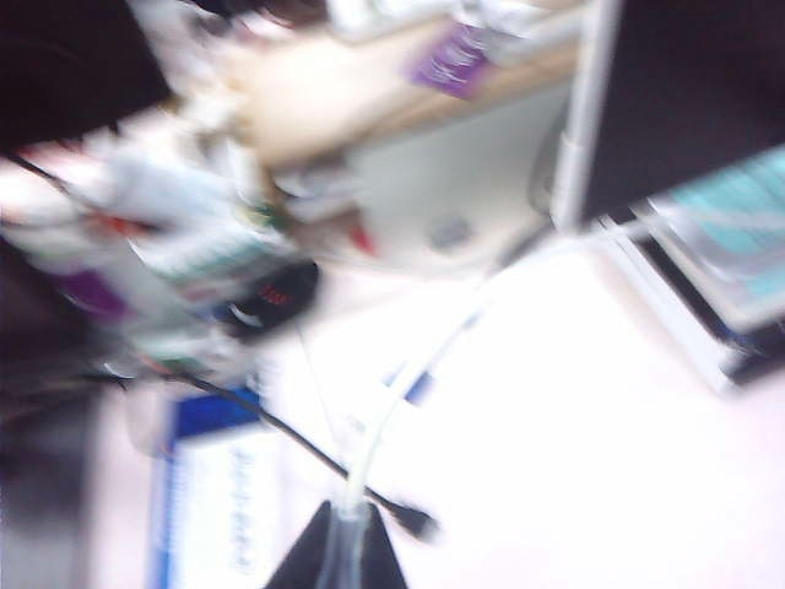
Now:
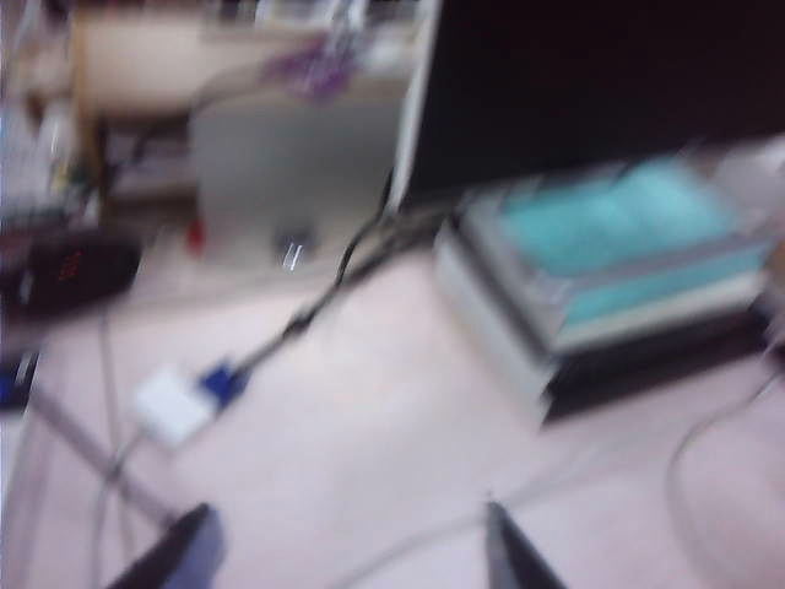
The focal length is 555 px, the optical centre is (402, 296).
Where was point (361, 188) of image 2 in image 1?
[511, 171]
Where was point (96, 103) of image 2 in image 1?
[267, 150]
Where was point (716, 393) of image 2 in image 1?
out of view
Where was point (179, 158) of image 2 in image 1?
[341, 178]
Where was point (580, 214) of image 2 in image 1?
[761, 170]
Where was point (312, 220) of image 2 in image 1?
[466, 210]
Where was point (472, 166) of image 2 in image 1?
[640, 184]
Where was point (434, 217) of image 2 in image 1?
hidden
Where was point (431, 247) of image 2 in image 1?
hidden
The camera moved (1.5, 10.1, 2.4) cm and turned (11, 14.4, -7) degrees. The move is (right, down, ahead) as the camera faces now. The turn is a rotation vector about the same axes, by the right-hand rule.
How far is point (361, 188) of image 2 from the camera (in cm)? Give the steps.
Match in image 1: (511, 171)
Lens distortion: small
Corrected for the turn = (511, 171) rotated by (-11, -14.4, 7) degrees = (377, 286)
Shift in y = 286 - 188 = 98 px
Pixels from centre = 286 - 296 = -10 px
Depth = (focal length * move down - pixels from centre * move ahead) / shift = (555 * 10.1 - (-10) * 2.4) / 98 = (5605.5 - (-24)) / 98 = 5629.5 / 98 = 57.4 cm
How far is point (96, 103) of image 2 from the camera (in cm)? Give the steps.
Match in image 1: (267, 150)
Lens distortion: small
Corrected for the turn = (267, 150) rotated by (-11, -14.4, 7) degrees = (128, 227)
Shift in y = 227 - 103 = 124 px
Pixels from centre = 227 - 296 = -69 px
Depth = (focal length * move down - pixels from centre * move ahead) / shift = (555 * 10.1 - (-69) * 2.4) / 124 = (5605.5 - (-165.6)) / 124 = 5771.1 / 124 = 46.5 cm
